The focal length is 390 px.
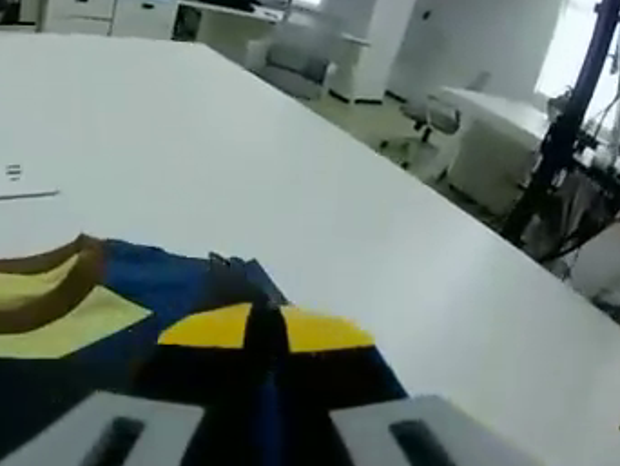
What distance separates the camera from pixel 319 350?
97 mm

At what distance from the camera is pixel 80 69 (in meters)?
0.474

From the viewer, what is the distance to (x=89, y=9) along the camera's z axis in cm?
154.2

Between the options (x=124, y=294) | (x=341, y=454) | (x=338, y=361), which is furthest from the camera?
(x=124, y=294)

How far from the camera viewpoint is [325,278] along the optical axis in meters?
0.293

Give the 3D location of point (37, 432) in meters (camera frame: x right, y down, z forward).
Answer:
(-0.114, 0.099, 0.122)

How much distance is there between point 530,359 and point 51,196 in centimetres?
41.1

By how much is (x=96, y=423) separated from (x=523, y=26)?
15.433 ft

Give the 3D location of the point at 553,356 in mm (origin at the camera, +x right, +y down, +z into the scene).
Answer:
(221, 124, 285)

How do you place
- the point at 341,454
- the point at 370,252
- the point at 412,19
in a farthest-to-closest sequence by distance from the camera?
1. the point at 412,19
2. the point at 370,252
3. the point at 341,454

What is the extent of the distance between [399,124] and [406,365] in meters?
3.851

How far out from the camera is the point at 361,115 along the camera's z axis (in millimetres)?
3643

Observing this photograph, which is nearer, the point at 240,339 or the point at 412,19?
the point at 240,339

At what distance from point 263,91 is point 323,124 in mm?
147

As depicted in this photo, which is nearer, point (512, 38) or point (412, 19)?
point (512, 38)

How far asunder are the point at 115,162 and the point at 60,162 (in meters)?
0.053

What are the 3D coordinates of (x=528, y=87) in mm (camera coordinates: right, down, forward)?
(2502, -1447, 3563)

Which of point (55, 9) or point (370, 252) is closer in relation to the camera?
point (370, 252)

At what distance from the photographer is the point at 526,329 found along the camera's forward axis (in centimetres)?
31.0

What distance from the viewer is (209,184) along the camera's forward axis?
347 millimetres

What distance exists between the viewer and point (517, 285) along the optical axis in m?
0.367

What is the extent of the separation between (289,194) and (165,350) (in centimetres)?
29.4

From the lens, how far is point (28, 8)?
283.7 centimetres
